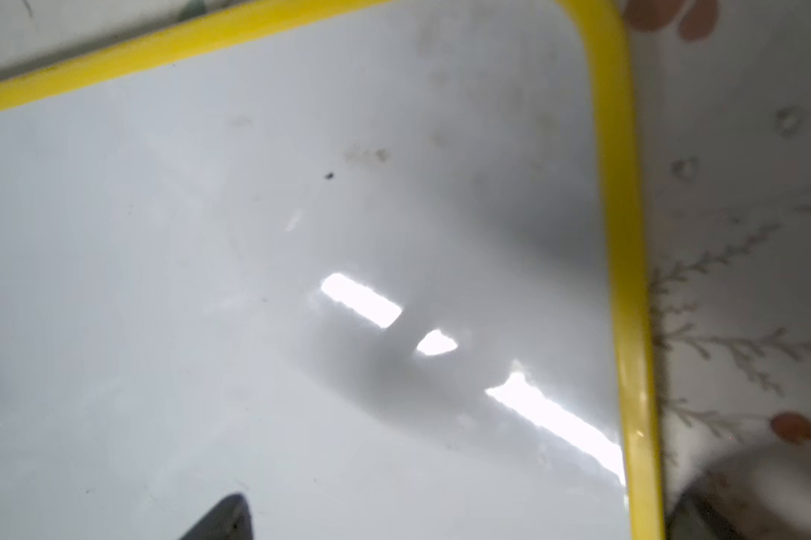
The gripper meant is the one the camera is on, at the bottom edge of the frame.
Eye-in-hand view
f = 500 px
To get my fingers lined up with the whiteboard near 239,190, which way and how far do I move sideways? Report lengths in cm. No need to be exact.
Left 5 centimetres.

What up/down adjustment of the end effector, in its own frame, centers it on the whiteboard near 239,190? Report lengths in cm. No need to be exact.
Up 5 centimetres.

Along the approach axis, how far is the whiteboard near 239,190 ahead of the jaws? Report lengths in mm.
About 35 millimetres.

